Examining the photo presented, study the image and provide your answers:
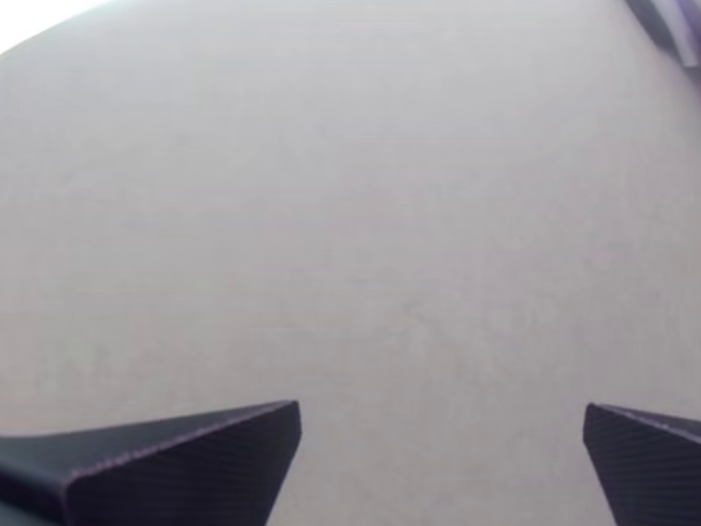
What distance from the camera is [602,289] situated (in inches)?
12.49

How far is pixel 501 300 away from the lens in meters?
0.296

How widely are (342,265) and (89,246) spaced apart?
15.1cm

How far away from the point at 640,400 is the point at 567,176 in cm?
18.1

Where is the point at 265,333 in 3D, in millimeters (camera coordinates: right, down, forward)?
(-47, 37, 259)

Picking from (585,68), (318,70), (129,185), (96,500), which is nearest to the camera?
(96,500)

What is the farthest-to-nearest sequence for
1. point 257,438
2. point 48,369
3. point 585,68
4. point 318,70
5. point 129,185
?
point 585,68
point 318,70
point 129,185
point 48,369
point 257,438

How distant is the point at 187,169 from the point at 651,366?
0.353 meters

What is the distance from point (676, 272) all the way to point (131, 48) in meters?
0.462

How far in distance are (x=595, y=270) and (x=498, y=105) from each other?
14.5cm

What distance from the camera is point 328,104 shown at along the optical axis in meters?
0.309

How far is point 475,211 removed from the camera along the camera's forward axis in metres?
0.311

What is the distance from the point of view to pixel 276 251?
27.3cm

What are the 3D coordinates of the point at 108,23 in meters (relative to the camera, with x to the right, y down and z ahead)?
(-0.185, -0.174, 0.292)

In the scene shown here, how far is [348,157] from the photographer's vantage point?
11.85 inches

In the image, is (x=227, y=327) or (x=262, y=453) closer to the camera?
(x=262, y=453)

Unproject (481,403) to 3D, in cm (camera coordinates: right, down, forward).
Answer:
(7.7, 8.4, 27.3)

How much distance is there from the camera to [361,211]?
0.292 m

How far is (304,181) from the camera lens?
0.290 metres

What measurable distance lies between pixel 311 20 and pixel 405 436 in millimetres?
293

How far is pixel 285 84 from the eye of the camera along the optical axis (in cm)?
30.7

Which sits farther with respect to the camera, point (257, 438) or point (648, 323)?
point (648, 323)

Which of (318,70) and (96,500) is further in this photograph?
(318,70)
